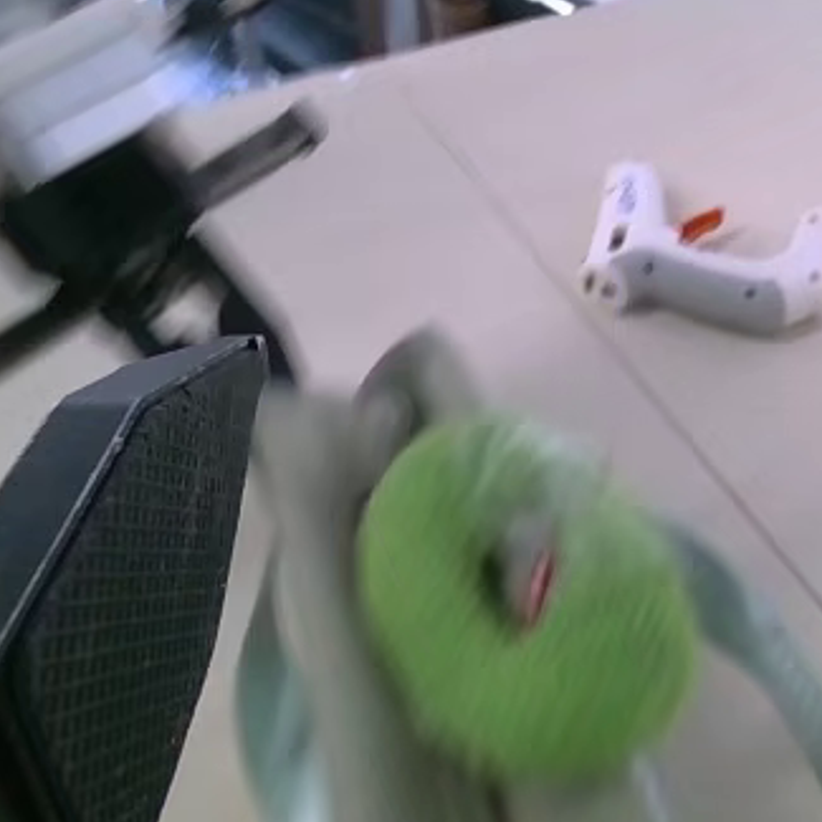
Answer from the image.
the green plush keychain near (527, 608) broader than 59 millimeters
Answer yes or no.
Yes
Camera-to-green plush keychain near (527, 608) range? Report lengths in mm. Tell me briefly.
193 millimeters, roughly.
